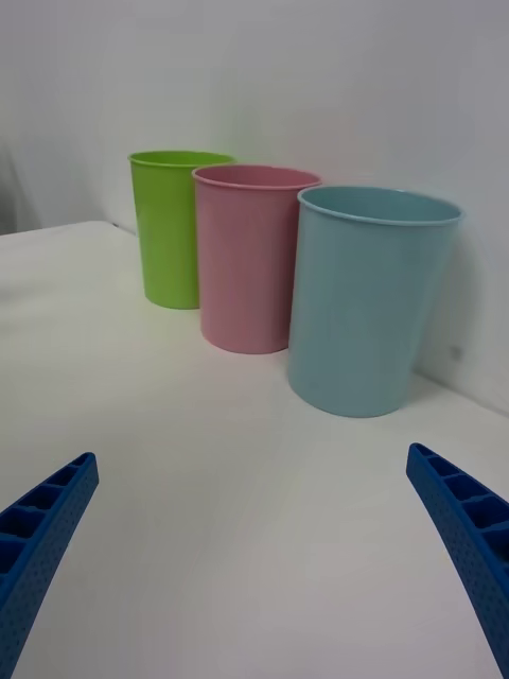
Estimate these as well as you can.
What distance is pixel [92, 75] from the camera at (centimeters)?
88.1 centimeters.
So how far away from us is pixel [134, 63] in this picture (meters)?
0.769 meters.
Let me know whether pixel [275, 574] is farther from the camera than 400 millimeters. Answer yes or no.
No.
